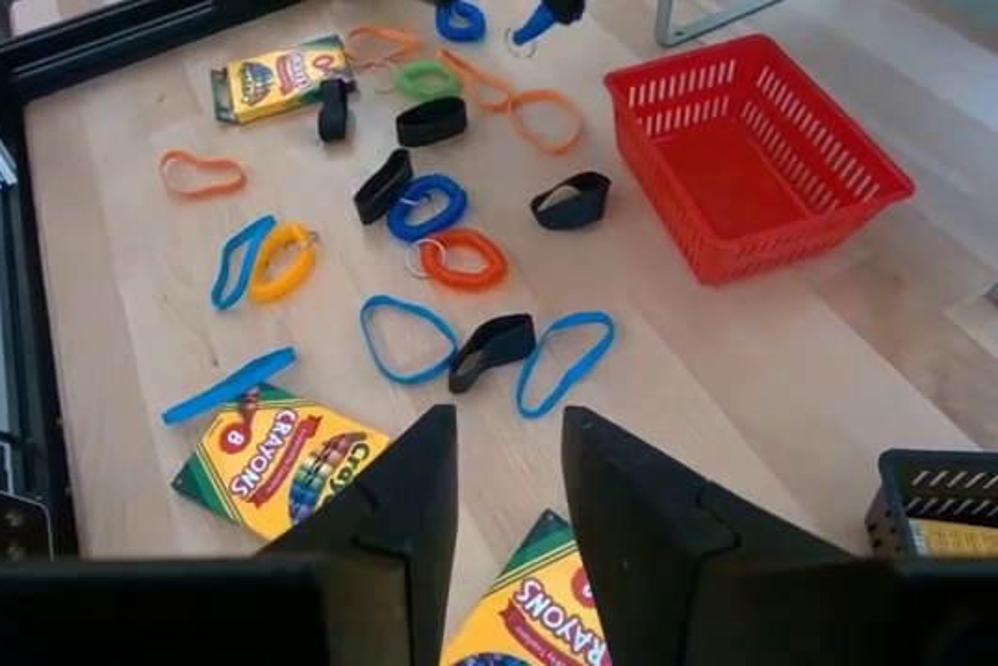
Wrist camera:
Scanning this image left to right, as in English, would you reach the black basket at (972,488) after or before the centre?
after

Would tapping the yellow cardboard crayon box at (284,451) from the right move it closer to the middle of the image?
no

